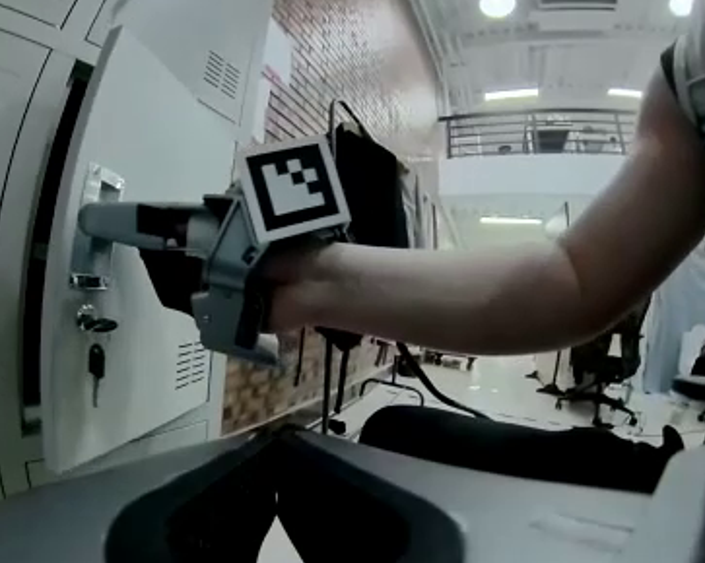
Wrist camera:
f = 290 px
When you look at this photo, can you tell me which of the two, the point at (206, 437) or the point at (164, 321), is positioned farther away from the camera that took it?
the point at (206, 437)

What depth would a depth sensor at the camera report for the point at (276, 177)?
18.4 cm

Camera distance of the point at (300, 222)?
19.1 cm

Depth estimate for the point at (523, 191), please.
404.2 cm

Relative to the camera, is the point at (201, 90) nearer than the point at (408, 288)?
no

